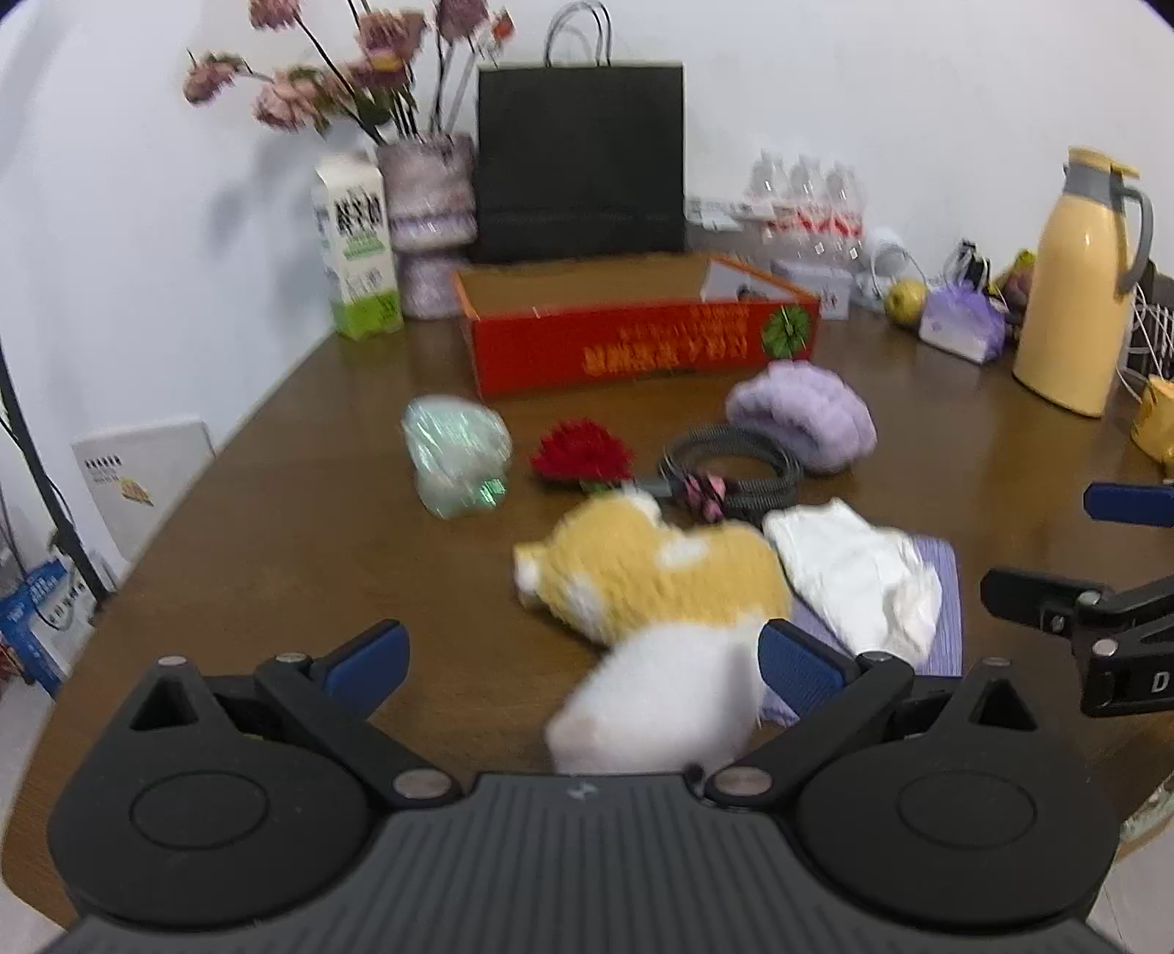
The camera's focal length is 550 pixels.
Prompt: Turning the photo upside down by flipping it top to bottom, on which side would the milk carton at (348,190) appear, left or right?
Response: left

Prompt: Someone mistakenly called the bigger of these two the smaller one. Which did they call smaller, the red fabric flower at (580,448) or the black paper bag at (580,150)?
Response: the black paper bag

